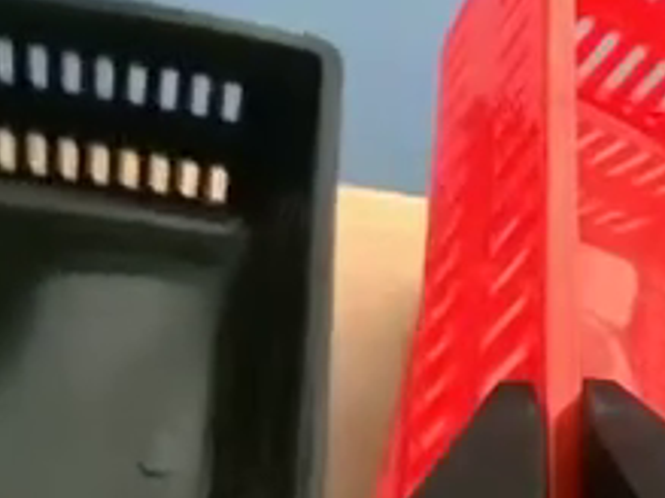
Seen from the camera, the point at (201, 381) lies at a depth of 22 centimetres.
The camera's distance to the point at (204, 262) comes out to 24 centimetres.
The point at (241, 274) sits 24 centimetres from the camera.
Relative to the camera, the point at (235, 378) sits at a depth of 22 centimetres.
The range from the camera to the point at (195, 147) is 23 centimetres.
The depth of the point at (277, 37) is 22 centimetres.
The picture puts the point at (25, 1) at a depth of 21 centimetres.
The straight-line distance between the point at (235, 378) and the point at (201, 381) is 1 centimetre.
